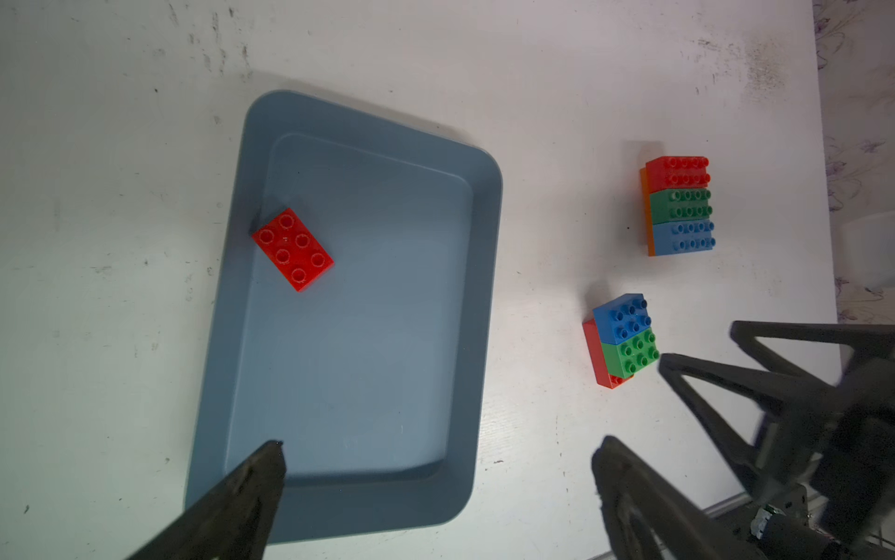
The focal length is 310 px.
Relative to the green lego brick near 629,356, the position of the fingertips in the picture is lower.
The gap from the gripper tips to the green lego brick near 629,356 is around 26.9 centimetres.
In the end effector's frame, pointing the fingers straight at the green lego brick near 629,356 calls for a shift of 17.7 centimetres right and 11.0 centimetres down.
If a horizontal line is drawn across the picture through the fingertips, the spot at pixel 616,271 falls above it.
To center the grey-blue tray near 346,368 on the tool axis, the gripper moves 7.6 centimetres left and 8.6 centimetres down.
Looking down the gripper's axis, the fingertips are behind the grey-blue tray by 13.0 centimetres.
